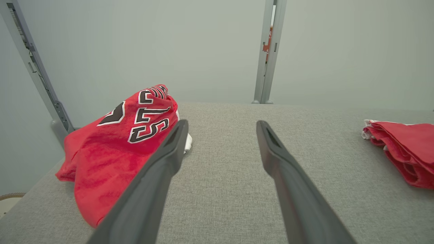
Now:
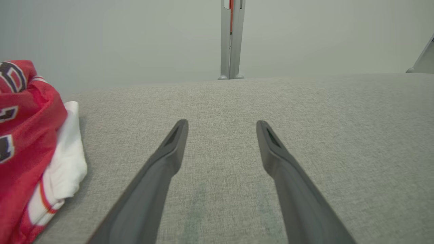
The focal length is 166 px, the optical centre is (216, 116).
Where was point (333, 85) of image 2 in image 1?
[340, 114]
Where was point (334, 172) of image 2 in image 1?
[322, 159]
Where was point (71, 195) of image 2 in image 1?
[189, 149]
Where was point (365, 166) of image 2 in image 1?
[342, 159]
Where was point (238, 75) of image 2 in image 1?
[269, 101]
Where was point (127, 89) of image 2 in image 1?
[196, 104]
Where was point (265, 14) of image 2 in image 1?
[295, 55]
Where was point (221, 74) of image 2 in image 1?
[255, 98]
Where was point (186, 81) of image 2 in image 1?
[226, 101]
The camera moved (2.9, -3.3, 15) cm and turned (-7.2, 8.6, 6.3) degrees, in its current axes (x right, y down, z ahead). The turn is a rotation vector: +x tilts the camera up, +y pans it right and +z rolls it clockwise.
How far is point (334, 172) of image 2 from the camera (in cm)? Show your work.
Same point in image 1: (322, 159)
Lens distortion: small
Corrected for the turn = (322, 159) rotated by (7.2, -8.6, -6.3) degrees = (291, 126)
Shift in y = 126 - 172 = -46 px
Pixels from centre = 126 - 116 = 10 px
Depth = (focal length × move down - pixels from centre × move ahead) / shift = (166 × (-3.3) - 10 × 15) / (-46) = (-547.8 - 150) / (-46) = -697.8 / (-46) = 15.2 cm
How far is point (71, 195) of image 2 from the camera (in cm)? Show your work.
Same point in image 1: (189, 149)
Lens distortion: too large to triangulate
Estimated depth ≈ 12.1 cm
